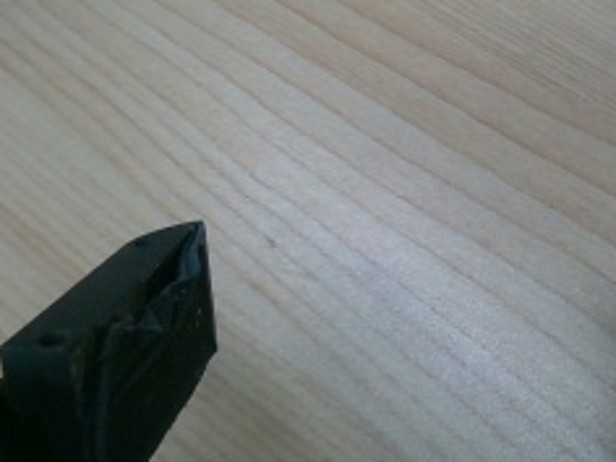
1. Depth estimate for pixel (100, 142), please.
The camera is 0.157 m from pixel (100, 142).
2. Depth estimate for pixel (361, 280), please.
The camera is 0.122 m from pixel (361, 280).
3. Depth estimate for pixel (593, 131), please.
The camera is 0.124 m from pixel (593, 131).
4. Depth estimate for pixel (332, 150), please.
The camera is 0.139 m from pixel (332, 150).
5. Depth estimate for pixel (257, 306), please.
The camera is 0.125 m from pixel (257, 306).
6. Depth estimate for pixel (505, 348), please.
The camera is 0.108 m from pixel (505, 348).
